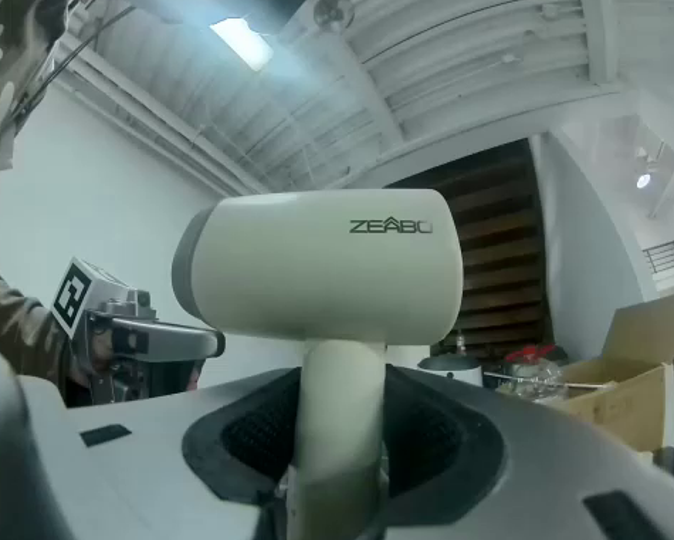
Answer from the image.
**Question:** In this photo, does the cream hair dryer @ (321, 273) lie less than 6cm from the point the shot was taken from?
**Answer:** No.

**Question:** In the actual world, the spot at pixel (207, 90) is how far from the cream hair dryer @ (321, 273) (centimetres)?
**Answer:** About 205.4cm.

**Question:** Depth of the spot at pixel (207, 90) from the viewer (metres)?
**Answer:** About 1.213m.

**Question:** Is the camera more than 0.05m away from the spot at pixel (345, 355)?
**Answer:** Yes.

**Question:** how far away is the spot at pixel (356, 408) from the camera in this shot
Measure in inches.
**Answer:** About 3.1in.

